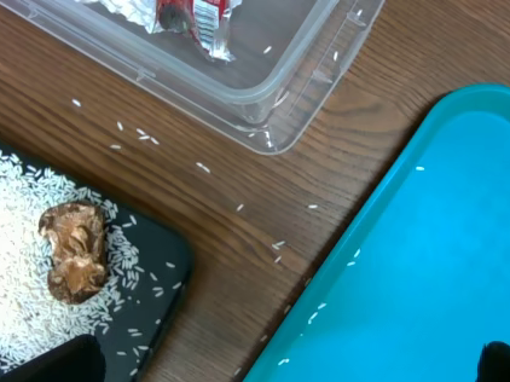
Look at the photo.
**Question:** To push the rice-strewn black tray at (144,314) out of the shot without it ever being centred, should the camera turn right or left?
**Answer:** right

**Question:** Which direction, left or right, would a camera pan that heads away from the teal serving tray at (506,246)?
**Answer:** left

